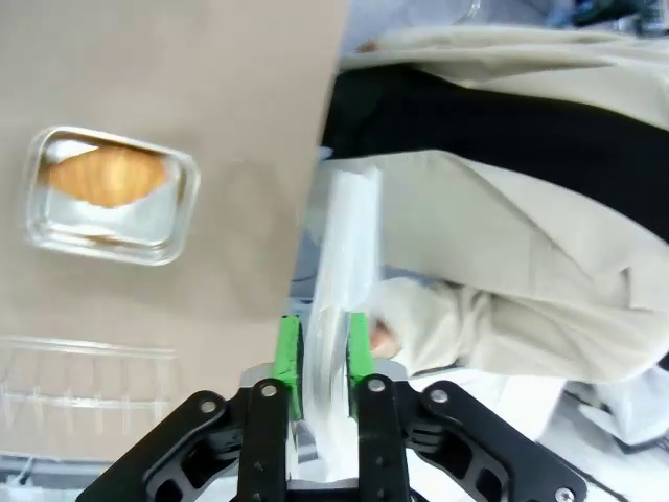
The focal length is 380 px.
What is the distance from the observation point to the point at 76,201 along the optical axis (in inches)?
14.47

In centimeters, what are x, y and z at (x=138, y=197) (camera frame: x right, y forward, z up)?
(-21.8, 37.1, 6.6)

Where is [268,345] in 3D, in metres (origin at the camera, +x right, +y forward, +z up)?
(-0.105, 0.546, -0.130)

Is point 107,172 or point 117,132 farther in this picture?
point 117,132

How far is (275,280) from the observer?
527 mm

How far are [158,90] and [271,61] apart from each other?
15.1 centimetres

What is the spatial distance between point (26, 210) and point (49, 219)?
3.4 cm

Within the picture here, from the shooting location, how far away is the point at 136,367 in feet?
1.485

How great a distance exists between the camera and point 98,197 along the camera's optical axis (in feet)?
1.129

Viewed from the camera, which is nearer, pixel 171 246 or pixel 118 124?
pixel 118 124

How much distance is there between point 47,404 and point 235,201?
40.1cm

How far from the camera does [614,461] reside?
1.183m

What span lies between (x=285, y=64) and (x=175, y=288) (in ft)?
1.074

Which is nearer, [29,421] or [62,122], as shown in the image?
[62,122]

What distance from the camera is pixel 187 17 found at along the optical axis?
376mm

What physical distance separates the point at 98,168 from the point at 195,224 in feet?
0.489

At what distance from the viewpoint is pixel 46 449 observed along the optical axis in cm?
39.9

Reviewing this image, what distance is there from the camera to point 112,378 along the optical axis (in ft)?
1.435

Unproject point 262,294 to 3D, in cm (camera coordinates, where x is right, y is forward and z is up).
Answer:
(-10.6, 52.2, -5.1)

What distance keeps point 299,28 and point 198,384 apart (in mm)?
520

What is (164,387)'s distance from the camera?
18.87 inches
